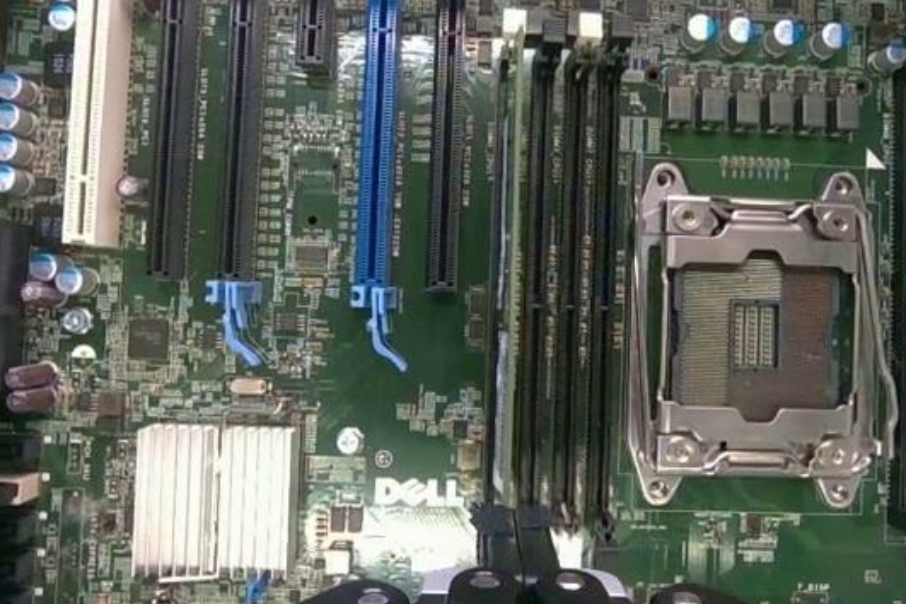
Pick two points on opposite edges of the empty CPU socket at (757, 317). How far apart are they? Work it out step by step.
Real size ≈ 8.4 cm
Edges: (755, 475), (760, 200)
Size in pixels = √((760 - 755)² + (475 - 200)²) = 275 px
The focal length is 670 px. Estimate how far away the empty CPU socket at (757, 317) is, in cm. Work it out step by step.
Distance = focal length · real size / size in pixels = 670 · 8.4 / 275 = 20.5 cm
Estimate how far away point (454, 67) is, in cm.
20.5
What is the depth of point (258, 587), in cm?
20.0
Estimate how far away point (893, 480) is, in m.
0.21
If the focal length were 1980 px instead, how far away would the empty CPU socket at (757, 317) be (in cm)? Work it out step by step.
Distance = focal length · real size / size in pixels = 1980 · 8.4 / 275 = 60.5 cm
